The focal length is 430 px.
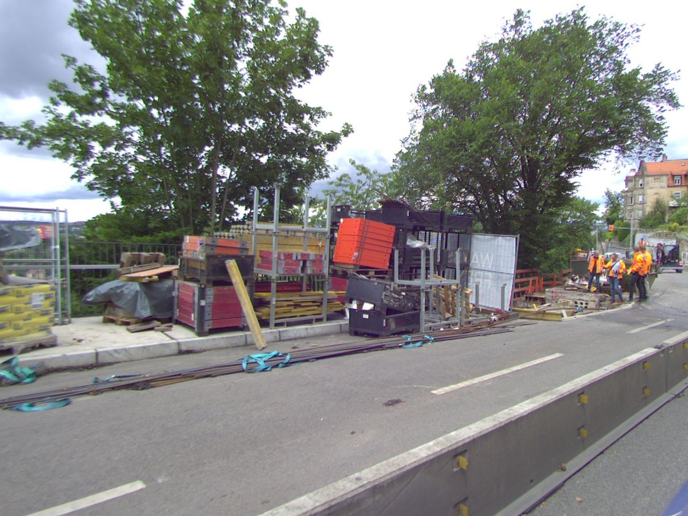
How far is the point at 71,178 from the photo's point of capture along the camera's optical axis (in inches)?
410

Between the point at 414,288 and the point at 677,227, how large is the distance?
83.4 metres

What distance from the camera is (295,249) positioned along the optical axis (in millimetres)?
9039

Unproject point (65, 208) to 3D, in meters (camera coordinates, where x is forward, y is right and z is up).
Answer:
(7.92, -4.93, 0.86)

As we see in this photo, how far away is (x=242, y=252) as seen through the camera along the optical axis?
728cm

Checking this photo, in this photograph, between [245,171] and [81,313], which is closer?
[81,313]

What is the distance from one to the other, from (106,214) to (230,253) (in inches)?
241

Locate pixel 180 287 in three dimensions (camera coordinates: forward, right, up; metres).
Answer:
(7.47, -2.77, -0.47)

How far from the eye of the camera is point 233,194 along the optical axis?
37.1 ft

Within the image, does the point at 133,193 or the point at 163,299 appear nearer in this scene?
the point at 163,299

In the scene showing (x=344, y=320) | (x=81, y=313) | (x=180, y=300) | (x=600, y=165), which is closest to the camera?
(x=180, y=300)

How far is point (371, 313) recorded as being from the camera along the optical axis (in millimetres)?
7721

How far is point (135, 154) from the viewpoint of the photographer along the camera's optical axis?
11540mm

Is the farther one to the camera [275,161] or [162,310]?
[275,161]

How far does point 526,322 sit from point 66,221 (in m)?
9.26

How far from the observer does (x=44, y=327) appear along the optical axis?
274 inches

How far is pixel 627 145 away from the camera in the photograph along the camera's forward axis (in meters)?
20.9

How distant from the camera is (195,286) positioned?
6.94m

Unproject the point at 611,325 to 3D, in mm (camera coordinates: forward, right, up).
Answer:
(8876, 5667, -1379)

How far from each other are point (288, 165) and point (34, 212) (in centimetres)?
573

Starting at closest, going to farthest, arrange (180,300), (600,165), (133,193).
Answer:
1. (180,300)
2. (133,193)
3. (600,165)

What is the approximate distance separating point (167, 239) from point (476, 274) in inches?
299

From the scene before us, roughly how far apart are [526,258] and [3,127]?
2087 cm
